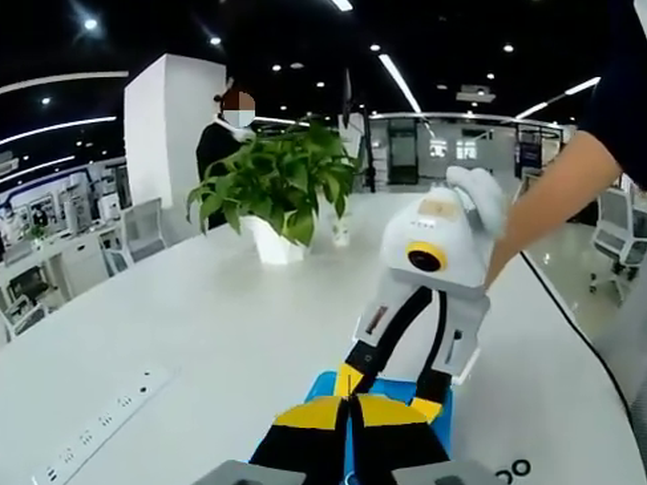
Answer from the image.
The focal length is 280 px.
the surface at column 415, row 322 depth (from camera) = 39.0 centimeters
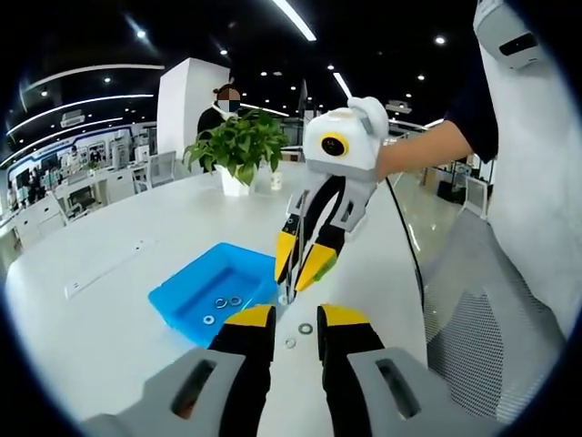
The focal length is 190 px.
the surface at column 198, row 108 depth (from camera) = 260.1 centimeters
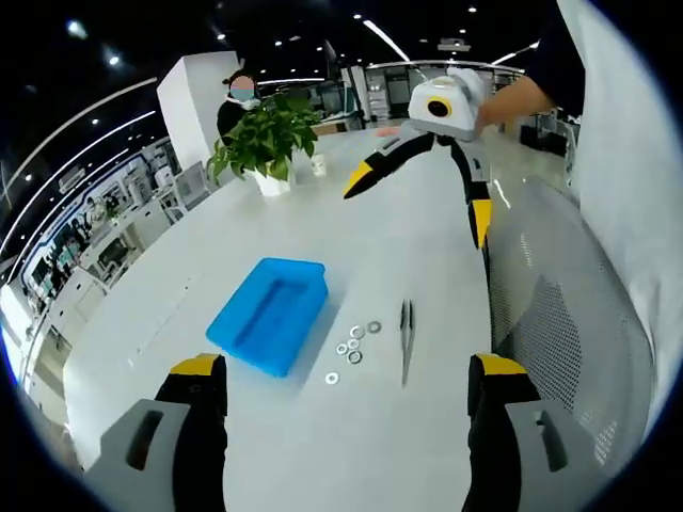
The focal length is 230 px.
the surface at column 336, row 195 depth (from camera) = 63.3 centimeters
